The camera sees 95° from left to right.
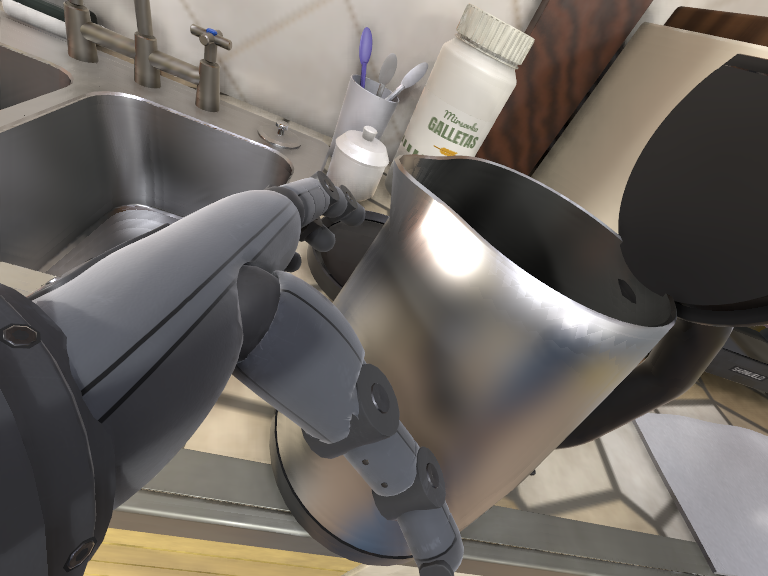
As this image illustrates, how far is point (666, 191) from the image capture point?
15.6cm

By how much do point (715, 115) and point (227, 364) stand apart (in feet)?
0.648

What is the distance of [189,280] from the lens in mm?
69

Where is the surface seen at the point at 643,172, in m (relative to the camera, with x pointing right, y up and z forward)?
(0.126, 0.056, 0.172)

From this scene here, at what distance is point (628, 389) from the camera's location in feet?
0.712

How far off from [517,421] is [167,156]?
610 mm

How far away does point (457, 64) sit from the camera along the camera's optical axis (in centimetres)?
44.1

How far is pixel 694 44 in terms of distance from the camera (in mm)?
405

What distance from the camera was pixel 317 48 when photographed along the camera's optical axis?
1.835 ft

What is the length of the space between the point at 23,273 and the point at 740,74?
0.424 meters

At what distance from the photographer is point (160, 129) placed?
51.4 cm

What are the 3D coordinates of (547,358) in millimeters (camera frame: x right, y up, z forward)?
(53, -23, 115)

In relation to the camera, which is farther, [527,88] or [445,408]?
[527,88]

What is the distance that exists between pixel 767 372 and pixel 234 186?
2.731ft

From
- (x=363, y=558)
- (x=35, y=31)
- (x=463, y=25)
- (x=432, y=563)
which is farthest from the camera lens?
(x=35, y=31)

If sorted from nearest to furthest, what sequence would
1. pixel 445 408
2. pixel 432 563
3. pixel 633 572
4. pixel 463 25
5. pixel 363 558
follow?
pixel 432 563 < pixel 445 408 < pixel 363 558 < pixel 633 572 < pixel 463 25

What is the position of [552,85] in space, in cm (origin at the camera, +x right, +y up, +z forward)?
(26.4, 31.7, 55.3)

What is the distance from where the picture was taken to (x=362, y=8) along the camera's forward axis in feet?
1.720

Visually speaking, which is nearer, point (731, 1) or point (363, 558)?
point (363, 558)

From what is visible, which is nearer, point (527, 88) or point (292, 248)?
point (292, 248)

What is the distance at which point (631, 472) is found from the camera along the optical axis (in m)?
0.355

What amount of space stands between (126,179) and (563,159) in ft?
2.271

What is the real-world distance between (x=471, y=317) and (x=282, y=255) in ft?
0.210
